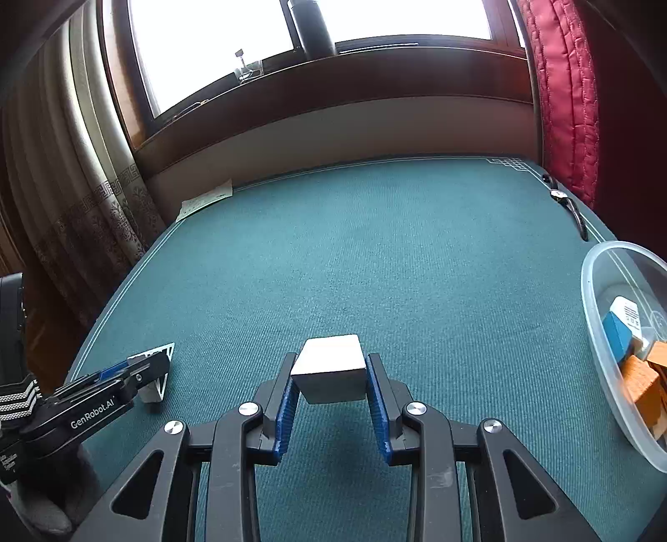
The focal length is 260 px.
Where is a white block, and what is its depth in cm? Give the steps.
Pixel: (329, 367)
Opposite edges: (291, 373), (365, 366)
Size in the image = sqrt((365 - 291)^2 + (373 - 366)^2) = 74 px
Actual size: about 3.0 cm
Distance from the camera = focal length * actual size / size in the image = 260 * 3.0 / 74 = 10.5 cm
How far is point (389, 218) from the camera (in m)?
0.287
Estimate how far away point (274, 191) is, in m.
0.439
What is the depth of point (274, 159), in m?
0.513
